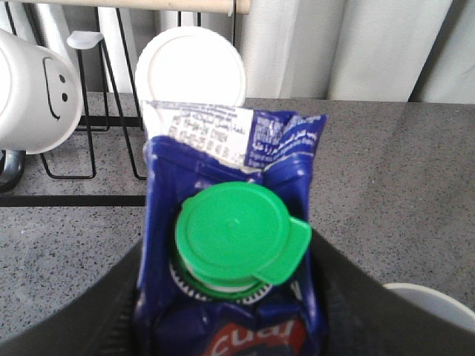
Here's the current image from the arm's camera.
Q: please estimate depth for the green cap
I need it in millimeters. No need to be exact. Answer in a sentence.
A: The camera is separated from the green cap by 85 mm.
Q: Quick check: width of the green cap (millimeters)? No need to be exact. Answer in a sentence.
A: For the green cap, the width is 29 mm.
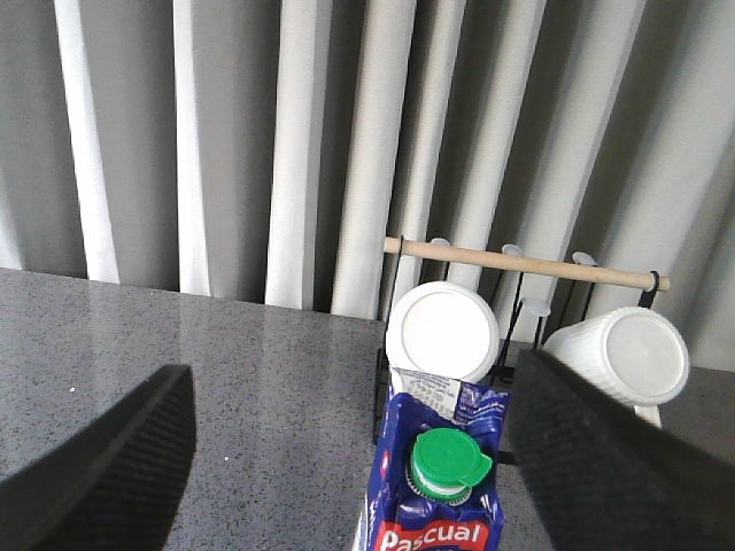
Q: please estimate depth for the cup near (628, 350)
I need it in millimeters. No need to be exact. Answer in a sentence.
A: The camera is separated from the cup near (628, 350) by 429 mm.
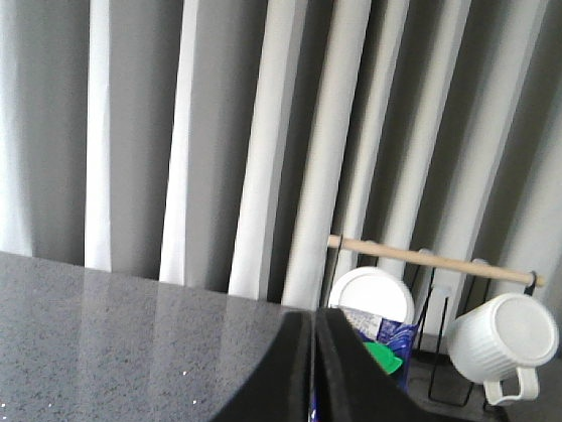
Q: please estimate depth for the cup
I need it in millimeters. No need to be exact. Answer in a sentence.
A: The camera is separated from the cup by 485 mm.
